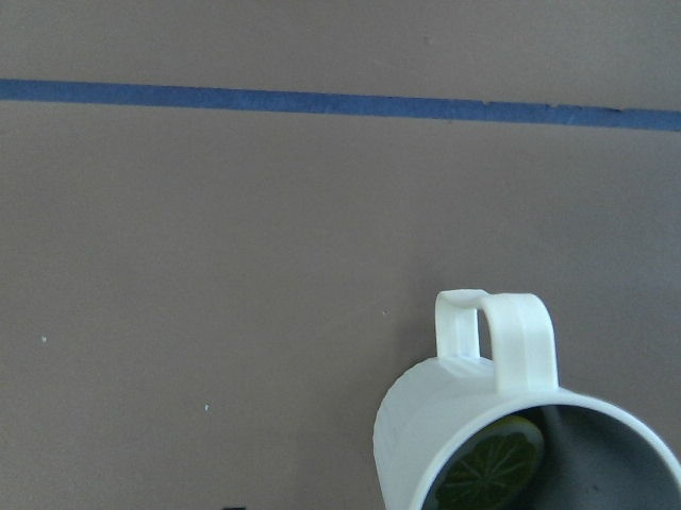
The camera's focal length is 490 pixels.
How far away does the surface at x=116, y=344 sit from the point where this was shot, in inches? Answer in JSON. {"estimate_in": 8.8}
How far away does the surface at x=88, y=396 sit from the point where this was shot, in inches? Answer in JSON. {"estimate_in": 8.8}
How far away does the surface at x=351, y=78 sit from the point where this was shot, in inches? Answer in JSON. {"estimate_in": 9.2}
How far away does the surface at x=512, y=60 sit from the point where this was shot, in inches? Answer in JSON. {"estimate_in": 9.4}
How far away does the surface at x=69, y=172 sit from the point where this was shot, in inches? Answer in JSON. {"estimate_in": 8.9}
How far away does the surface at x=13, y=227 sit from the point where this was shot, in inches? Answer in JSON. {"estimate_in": 8.8}
